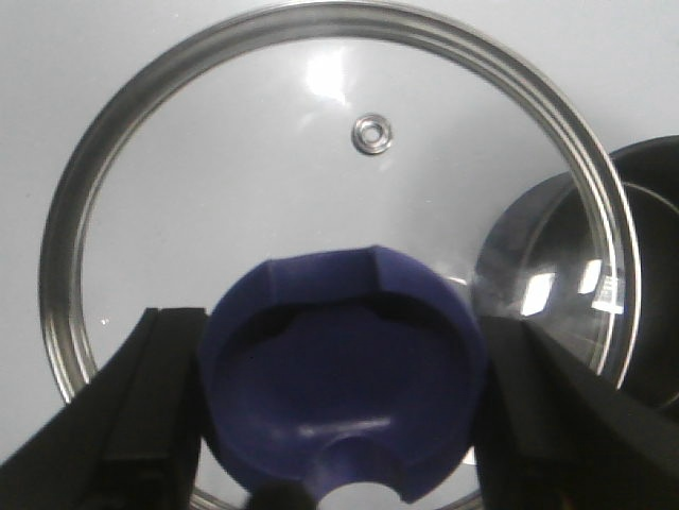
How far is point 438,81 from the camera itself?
32.5 centimetres

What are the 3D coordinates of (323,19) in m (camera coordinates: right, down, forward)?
(-0.005, -0.065, 0.162)

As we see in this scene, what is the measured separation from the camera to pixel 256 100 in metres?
0.322

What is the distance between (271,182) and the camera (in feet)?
1.056

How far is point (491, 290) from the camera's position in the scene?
0.896 ft

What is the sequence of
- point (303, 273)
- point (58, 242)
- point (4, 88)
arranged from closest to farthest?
point (303, 273) < point (58, 242) < point (4, 88)

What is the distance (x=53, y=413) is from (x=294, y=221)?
18.6 centimetres

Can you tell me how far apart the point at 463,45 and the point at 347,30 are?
38 mm

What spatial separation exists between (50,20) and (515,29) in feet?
0.932

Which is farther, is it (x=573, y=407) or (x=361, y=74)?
(x=361, y=74)

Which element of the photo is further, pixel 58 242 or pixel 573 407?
pixel 58 242

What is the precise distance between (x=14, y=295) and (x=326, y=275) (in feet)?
1.002

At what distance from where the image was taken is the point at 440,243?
326 millimetres

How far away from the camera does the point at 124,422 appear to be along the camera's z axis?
8.1 cm

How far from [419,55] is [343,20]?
173 millimetres

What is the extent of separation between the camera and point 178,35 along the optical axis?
319mm

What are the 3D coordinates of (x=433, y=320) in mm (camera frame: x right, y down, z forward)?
(16, 15, 88)

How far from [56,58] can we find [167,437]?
310mm

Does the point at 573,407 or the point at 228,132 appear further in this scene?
the point at 228,132

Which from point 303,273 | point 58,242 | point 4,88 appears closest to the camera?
point 303,273

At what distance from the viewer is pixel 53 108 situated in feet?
1.040

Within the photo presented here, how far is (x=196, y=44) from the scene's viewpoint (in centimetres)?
15.9

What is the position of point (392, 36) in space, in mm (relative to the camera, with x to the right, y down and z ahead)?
(17, -63, 170)
